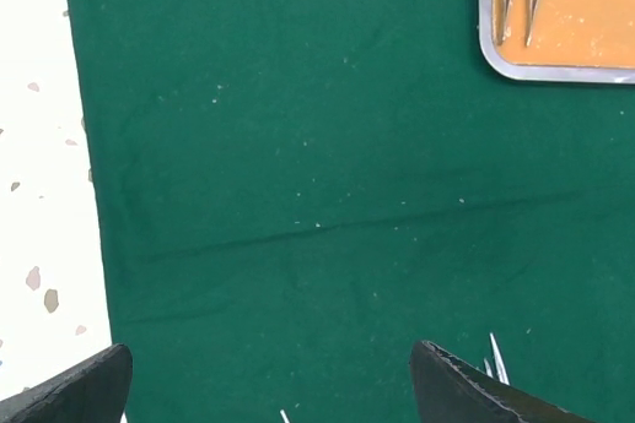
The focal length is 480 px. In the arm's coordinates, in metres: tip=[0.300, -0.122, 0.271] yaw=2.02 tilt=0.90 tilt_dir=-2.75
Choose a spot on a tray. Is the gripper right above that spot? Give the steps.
Tray: at (585, 75)
Going straight down, the gripper lands at: (262, 316)
Error right in the picture ≈ 0.290 m
Error up in the picture ≈ 0.219 m
Picture right, in the arm's axes = (cos(yaw), sin(yaw)) = (cos(2.02), sin(2.02)) = (-0.434, 0.901)
Picture up, in the arm's axes = (-sin(yaw), cos(yaw)) = (-0.901, -0.434)
Move = error right × picture right + error up × picture up = 0.290 × (-0.434, 0.901) + 0.219 × (-0.901, -0.434) = (-0.323, 0.166) m
Goal = tip + move = (0.300, -0.122) + (-0.323, 0.166) = (-0.023, 0.044) m
Length of the move = √((-0.323)² + 0.166²) = 0.363 m
Lined up (within 0.02 m)? 0.363 ≥ 0.02, so no
